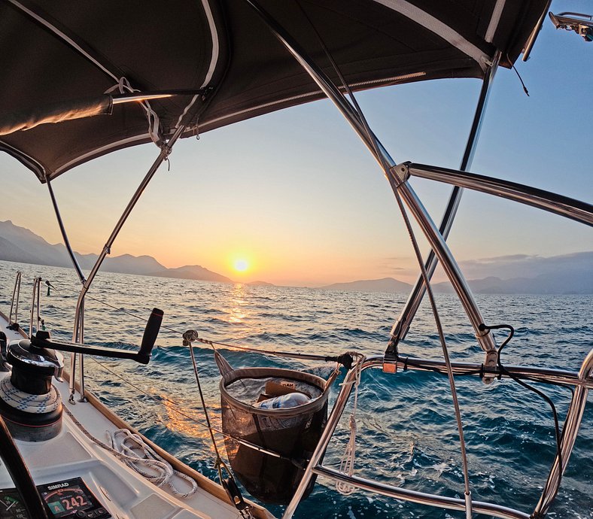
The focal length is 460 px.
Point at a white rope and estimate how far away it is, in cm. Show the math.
Pixel: (352, 439)
Opposite edges: (345, 495), (358, 353)
Size in the image = √((358 − 345)² + (495 − 353)²) = 143 px
True size ≈ 48.8 cm
Distance from the camera = focal length × true size ÷ size in the image = 460 × 48.8 ÷ 143 = 157.0 cm
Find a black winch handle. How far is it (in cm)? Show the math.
Pixel: (107, 352)
Opposite edges: (32, 344), (156, 338)
Size in the image = √((156 − 32)² + (344 − 338)²) = 124 px
True size ≈ 28.7 cm
Distance from the camera = focal length × true size ÷ size in the image = 460 × 28.7 ÷ 124 = 106.5 cm
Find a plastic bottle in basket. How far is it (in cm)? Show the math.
Pixel: (284, 401)
Opposite edges: (255, 405), (309, 398)
Size in the image = √((309 − 255)² + (405 − 398)²) = 54 px
True size ≈ 20.5 cm
Distance from the camera = focal length × true size ÷ size in the image = 460 × 20.5 ÷ 54 = 174.6 cm
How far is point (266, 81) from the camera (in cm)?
193.6
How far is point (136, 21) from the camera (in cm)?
188.0
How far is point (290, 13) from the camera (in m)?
1.627
